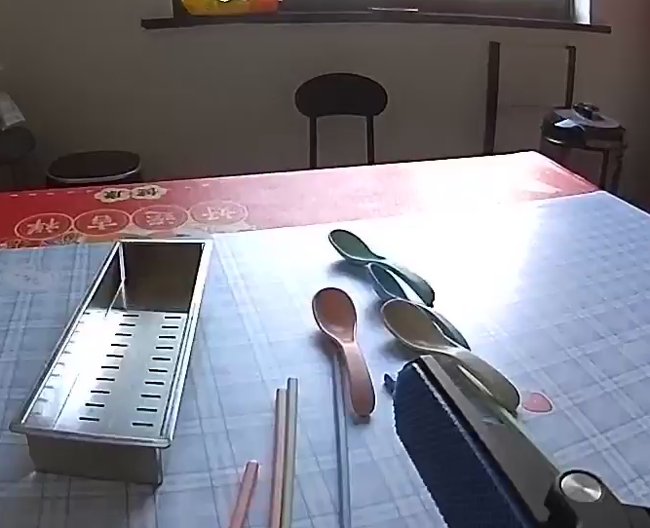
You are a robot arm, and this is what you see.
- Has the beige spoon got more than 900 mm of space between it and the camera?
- No.
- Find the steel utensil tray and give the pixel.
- (x=117, y=358)
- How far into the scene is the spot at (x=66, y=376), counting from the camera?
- About 400 mm.
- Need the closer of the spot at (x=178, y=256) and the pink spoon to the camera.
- The pink spoon.
